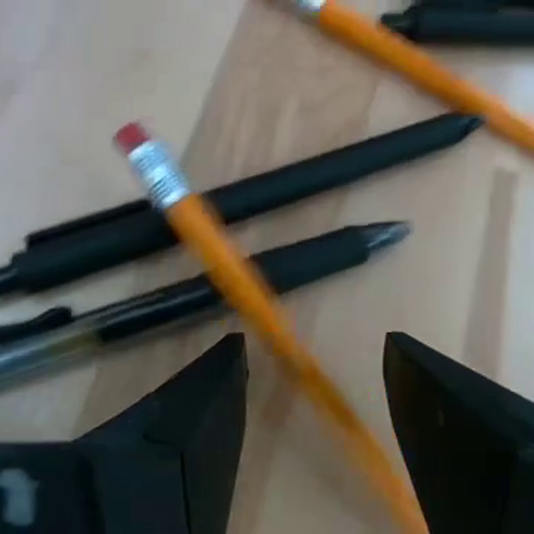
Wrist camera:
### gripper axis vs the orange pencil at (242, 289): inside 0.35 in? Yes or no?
no

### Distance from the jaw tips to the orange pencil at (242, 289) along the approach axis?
1.0 cm from the fingertips.

